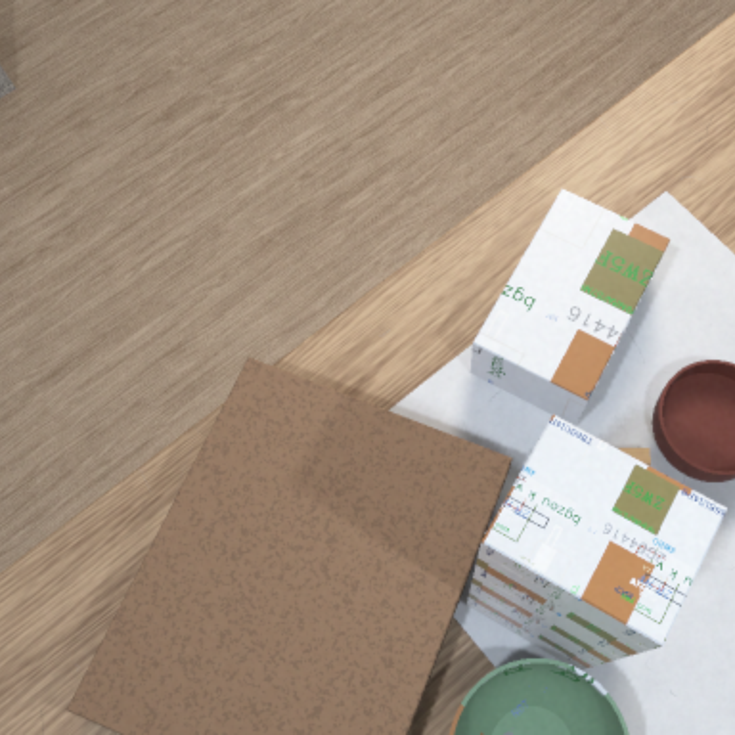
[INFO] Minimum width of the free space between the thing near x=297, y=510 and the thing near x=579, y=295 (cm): 5
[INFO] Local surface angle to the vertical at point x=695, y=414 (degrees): 90
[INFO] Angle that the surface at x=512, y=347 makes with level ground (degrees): 1
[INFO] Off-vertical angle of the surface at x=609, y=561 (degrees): 90
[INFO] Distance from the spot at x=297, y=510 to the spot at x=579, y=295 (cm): 20
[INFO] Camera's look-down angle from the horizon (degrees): 69
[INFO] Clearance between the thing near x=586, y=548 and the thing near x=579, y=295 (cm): 7
